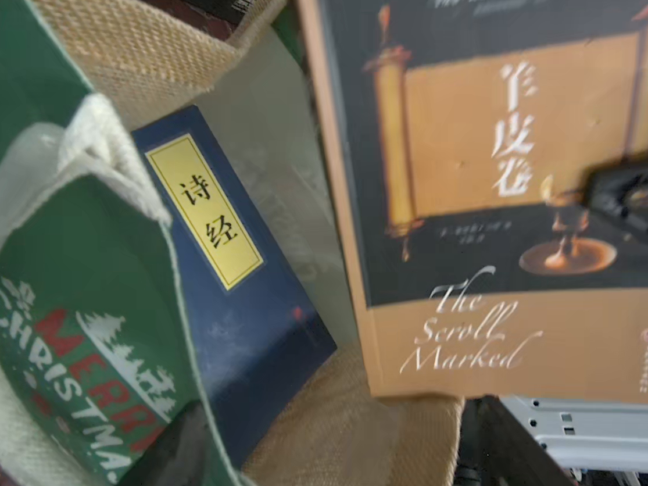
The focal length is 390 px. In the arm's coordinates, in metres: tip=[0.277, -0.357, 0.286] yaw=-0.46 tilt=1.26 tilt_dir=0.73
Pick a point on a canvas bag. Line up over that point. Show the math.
Canvas bag: at (150, 60)
Spot straight below the gripper: (86, 448)
Offset right in the image ≈ -0.056 m (as if seen from straight overhead; perspective puts the point's pixel right of the landing spot)
Offset up in the image ≈ 0.115 m
Image right, in the arm's axes = (cos(yaw), sin(yaw)) = (cos(-0.46), sin(-0.46)) = (0.896, -0.444)
Image up, in the arm's axes = (-sin(yaw), cos(yaw)) = (0.444, 0.896)
Move = offset right × image right + offset up × image up = -0.056 × (0.896, -0.444) + 0.115 × (0.444, 0.896) = (0.001, 0.128) m
Target = tip + move = (0.277, -0.357) + (0.001, 0.128) = (0.278, -0.229) m
Length of the move = √(0.001² + 0.128²) = 0.128 m
Already lined up (within 0.02 m)? 0.128 ≥ 0.02, so no
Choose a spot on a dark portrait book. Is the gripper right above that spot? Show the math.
Dark portrait book: at (522, 34)
Spot straight below the gripper: (86, 448)
Offset right in the image ≈ 0.022 m
Offset up in the image ≈ 0.105 m
Image right, in the arm's axes = (cos(yaw), sin(yaw)) = (cos(-0.46), sin(-0.46)) = (0.896, -0.444)
Image up, in the arm's axes = (-sin(yaw), cos(yaw)) = (0.444, 0.896)
Move = offset right × image right + offset up × image up = 0.022 × (0.896, -0.444) + 0.105 × (0.444, 0.896) = (0.066, 0.084) m
Target = tip + move = (0.277, -0.357) + (0.066, 0.084) = (0.343, -0.273) m
Length of the move = √(0.066² + 0.084²) = 0.107 m
Lined up (within 0.02 m)? 0.107 ≥ 0.02, so no
